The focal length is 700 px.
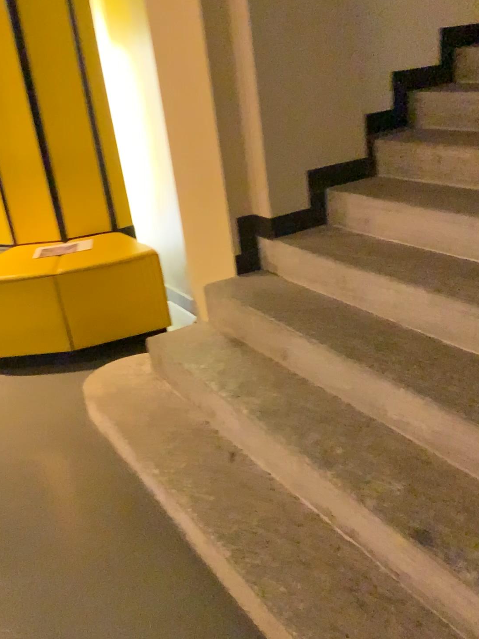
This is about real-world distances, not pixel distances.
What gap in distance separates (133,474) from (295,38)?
6.01ft

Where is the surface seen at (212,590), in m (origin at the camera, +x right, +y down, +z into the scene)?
(-0.07, 0.76, 1.95)

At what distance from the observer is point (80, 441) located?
2832mm

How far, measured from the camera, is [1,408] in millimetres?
3197

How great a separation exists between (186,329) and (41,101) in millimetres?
1625

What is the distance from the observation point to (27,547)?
223cm

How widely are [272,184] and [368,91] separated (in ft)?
2.27

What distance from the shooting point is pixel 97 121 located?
386cm

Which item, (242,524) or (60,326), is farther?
(60,326)

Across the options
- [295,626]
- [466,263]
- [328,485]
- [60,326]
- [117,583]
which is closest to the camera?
[295,626]

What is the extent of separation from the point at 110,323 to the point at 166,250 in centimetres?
58

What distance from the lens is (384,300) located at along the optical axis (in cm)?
243

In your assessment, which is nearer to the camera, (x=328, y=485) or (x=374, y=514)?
(x=374, y=514)

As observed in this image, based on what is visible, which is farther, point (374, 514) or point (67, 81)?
point (67, 81)

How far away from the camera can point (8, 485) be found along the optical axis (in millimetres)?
2599

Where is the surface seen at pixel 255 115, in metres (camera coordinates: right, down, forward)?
(0.07, -0.83, 2.87)

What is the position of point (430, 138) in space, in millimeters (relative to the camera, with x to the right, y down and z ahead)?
(832, -789, 3041)

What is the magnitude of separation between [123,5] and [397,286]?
239 centimetres

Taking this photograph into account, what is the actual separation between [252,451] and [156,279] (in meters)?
1.59

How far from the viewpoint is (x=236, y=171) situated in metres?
3.00

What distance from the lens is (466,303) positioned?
2103mm

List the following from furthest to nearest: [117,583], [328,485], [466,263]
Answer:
1. [466,263]
2. [117,583]
3. [328,485]

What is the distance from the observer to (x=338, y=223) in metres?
3.03
